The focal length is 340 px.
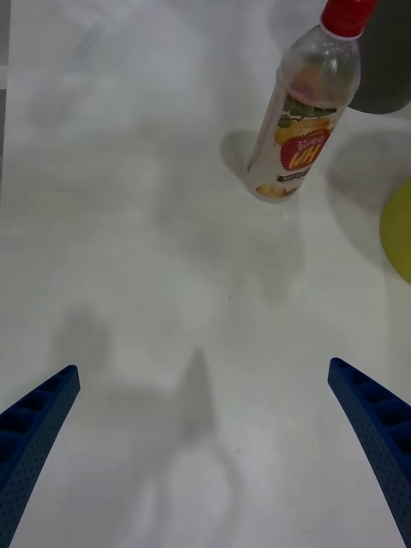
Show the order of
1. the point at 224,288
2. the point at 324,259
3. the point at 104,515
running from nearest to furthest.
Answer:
the point at 104,515
the point at 224,288
the point at 324,259

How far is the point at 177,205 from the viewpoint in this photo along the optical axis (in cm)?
38.8

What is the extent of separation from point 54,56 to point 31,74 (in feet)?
0.140

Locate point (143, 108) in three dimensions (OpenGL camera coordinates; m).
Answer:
(-0.076, 0.219, -0.434)

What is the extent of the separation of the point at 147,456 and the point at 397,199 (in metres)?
0.378

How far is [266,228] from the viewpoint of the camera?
0.388 meters

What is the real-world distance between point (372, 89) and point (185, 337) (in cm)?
40.5

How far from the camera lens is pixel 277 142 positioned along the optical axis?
0.316 m

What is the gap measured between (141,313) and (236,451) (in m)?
0.156

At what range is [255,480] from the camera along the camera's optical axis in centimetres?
29.5

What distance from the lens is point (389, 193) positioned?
1.389ft

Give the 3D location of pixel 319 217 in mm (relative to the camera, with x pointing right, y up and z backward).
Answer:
(141, 70, -400)

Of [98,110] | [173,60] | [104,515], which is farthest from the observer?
[173,60]

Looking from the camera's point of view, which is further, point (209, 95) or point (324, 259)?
point (209, 95)

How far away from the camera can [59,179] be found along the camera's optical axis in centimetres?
38.1

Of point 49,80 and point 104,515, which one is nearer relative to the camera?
point 104,515

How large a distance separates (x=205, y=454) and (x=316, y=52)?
13.35 inches

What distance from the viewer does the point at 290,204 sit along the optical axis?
0.403 meters

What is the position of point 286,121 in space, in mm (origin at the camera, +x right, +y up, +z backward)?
(74, 136, -292)

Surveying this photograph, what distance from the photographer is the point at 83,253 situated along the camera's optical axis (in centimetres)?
35.3

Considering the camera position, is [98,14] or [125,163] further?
[98,14]

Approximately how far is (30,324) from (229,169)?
0.923 feet

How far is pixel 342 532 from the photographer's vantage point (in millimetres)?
287
